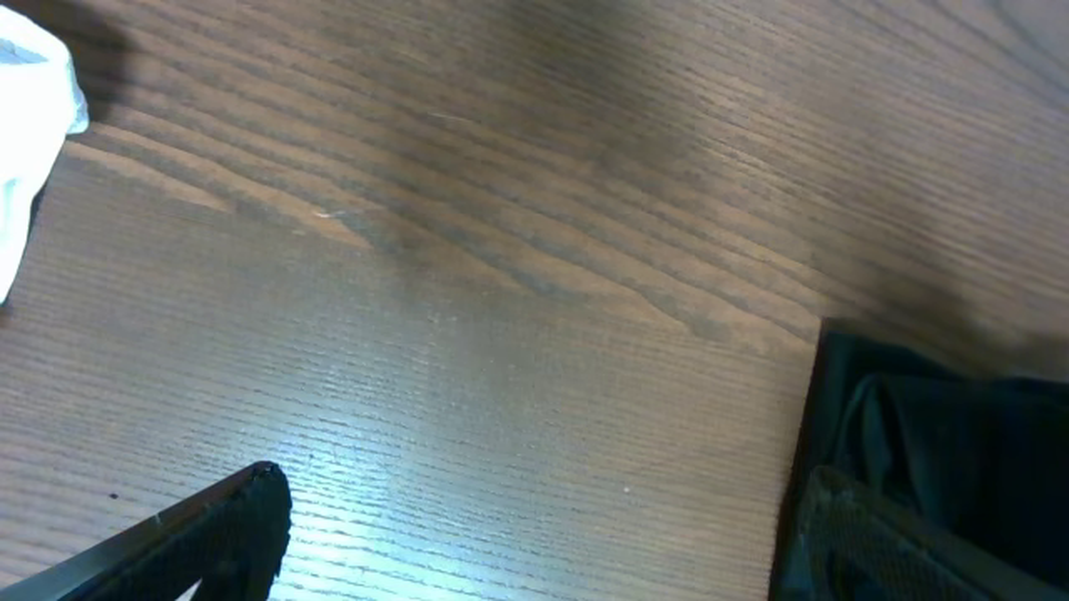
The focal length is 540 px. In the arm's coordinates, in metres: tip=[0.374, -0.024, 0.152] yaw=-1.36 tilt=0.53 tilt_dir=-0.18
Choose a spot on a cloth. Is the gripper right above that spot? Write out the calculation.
Cloth: pixel (42, 101)
Where the gripper would land: (460, 384)
Error right in the image ≈ -0.154 m
Error up in the image ≈ 0.108 m
Image right, in the arm's axes = (cos(yaw), sin(yaw)) = (cos(-1.36), sin(-1.36)) = (0.209, -0.978)
Image up, in the arm's axes = (-sin(yaw), cos(yaw)) = (0.978, 0.209)
Move = error right × image right + error up × image up = -0.154 × (0.209, -0.978) + 0.108 × (0.978, 0.209) = (0.073, 0.173) m
Goal = tip + move = (0.374, -0.024) + (0.073, 0.173) = (0.447, 0.149) m
Length of the move = √(0.073² + 0.173²) = 0.188 m
Lined up (within 0.02 m)? 0.188 ≥ 0.02, so no
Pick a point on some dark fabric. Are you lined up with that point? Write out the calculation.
Dark fabric: pixel (881, 424)
Where the gripper would land: (460, 384)
Error right in the image ≈ 0.207 m
Error up in the image ≈ -0.021 m
Image right, in the arm's axes = (cos(yaw), sin(yaw)) = (cos(-1.36), sin(-1.36)) = (0.209, -0.978)
Image up, in the arm's axes = (-sin(yaw), cos(yaw)) = (0.978, 0.209)
Move = error right × image right + error up × image up = 0.207 × (0.209, -0.978) + (-0.021) × (0.978, 0.209) = (0.023, -0.207) m
Goal = tip + move = (0.374, -0.024) + (0.023, -0.207) = (0.397, -0.231) m
Length of the move = √(0.023² + (-0.207)²) = 0.208 m
Lined up (within 0.02 m)? 0.208 ≥ 0.02, so no
